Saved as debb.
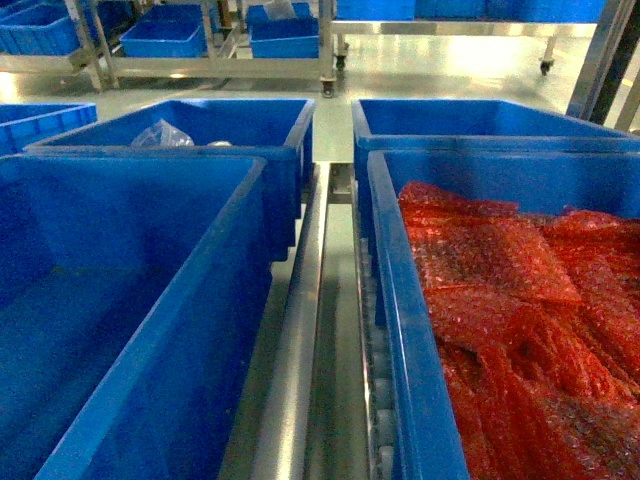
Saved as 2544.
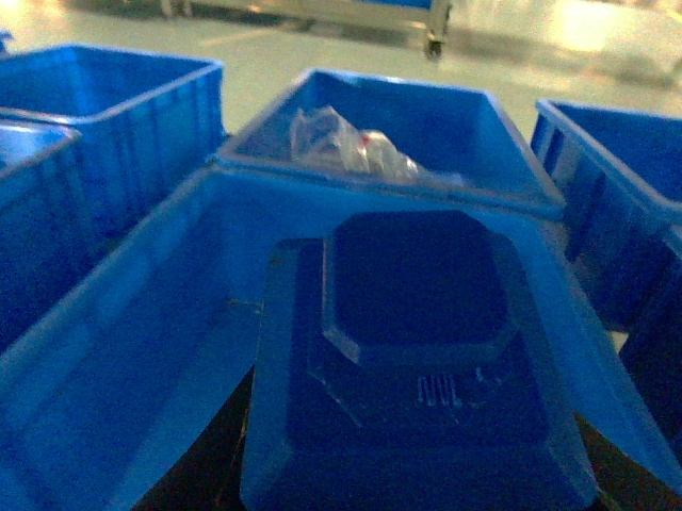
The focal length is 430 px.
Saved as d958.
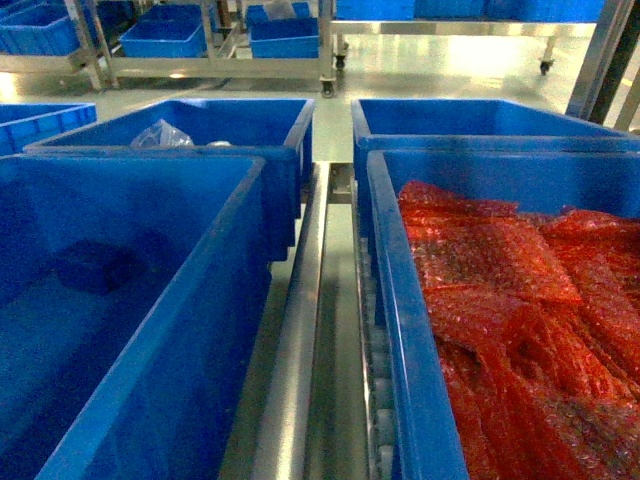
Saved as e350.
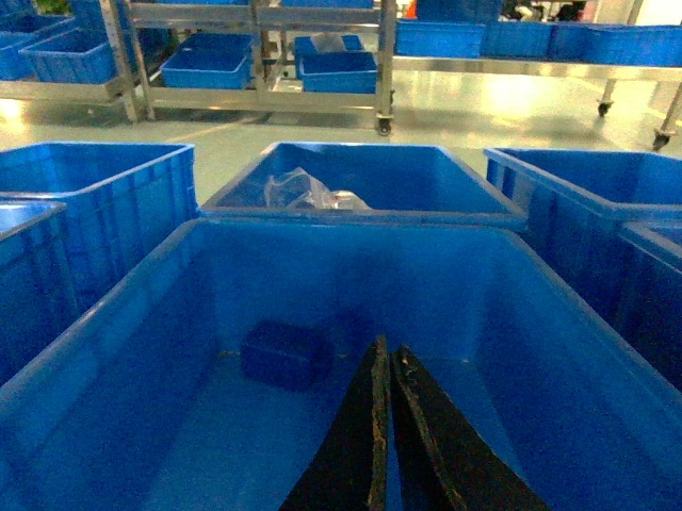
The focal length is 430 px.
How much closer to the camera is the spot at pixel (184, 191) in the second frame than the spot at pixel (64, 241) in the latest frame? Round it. 10 cm
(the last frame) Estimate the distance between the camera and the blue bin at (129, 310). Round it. 29 cm
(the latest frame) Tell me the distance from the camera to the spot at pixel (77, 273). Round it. 52 cm
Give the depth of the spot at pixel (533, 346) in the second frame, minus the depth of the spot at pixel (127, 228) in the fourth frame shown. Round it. -56 cm
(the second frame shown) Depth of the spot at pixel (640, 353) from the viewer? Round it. 44 cm
